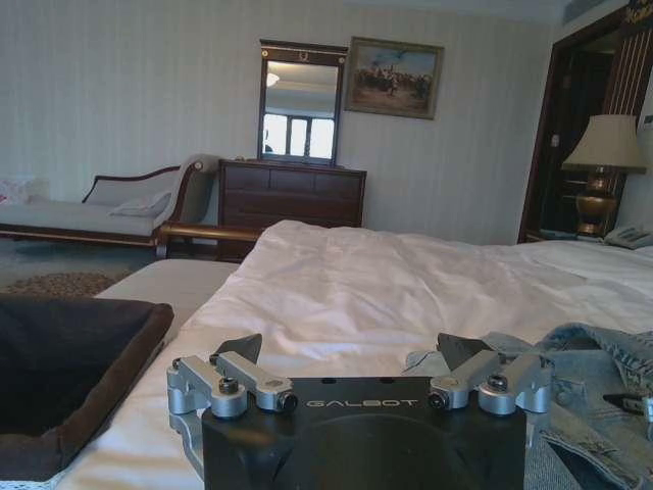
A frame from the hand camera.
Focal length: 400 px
What depth does the camera see the spot at 280,160 at (feet)? Round it. Answer in a sentence.
It's about 12 ft away.
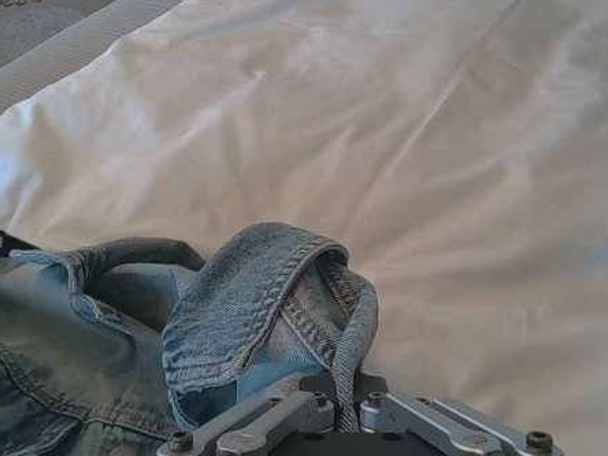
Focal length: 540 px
What depth does the camera see the spot at 356,36 at (feet)? Round it. Answer in a sentence.
It's about 2 ft away.
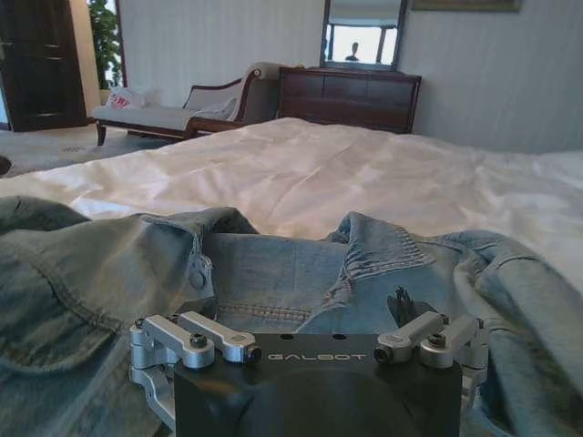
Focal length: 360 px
What depth does the camera see the spot at 191,71 at (feet)? Round it. Answer in a sentence.
It's about 13 ft away.
